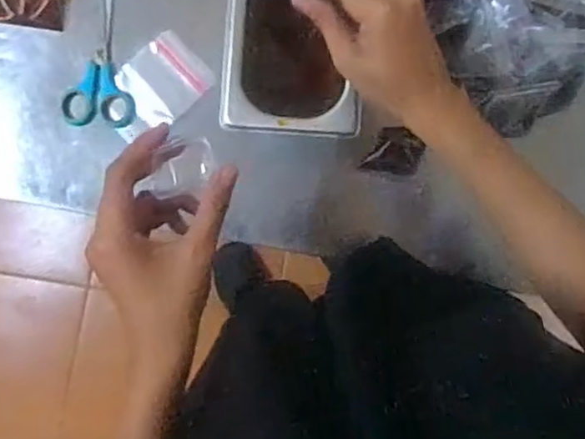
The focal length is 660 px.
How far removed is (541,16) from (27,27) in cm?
51.1

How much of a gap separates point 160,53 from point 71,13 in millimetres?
95

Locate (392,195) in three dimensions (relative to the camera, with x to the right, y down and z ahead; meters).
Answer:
(0.102, -0.025, 0.658)

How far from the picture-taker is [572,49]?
1.969ft

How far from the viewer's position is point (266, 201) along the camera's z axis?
668mm

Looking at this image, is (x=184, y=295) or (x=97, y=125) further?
(x=97, y=125)

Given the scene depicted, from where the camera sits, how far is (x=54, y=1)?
25.60 inches

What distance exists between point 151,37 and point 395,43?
0.335 m

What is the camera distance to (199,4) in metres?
0.693

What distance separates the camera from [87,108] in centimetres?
65.8

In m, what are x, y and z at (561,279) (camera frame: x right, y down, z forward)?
(0.184, 0.041, 0.439)

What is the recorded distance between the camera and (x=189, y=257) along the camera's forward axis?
44.2cm

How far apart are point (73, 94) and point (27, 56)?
0.062 m

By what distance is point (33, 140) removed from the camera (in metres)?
0.676

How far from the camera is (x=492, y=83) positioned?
2.067 ft

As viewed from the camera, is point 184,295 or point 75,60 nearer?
point 184,295

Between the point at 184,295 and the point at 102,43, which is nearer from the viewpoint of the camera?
the point at 184,295

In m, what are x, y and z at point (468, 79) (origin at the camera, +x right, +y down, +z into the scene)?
(0.171, -0.136, 0.613)

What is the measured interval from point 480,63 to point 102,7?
1.249 ft

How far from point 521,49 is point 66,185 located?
1.530 ft

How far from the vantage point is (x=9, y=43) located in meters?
0.662
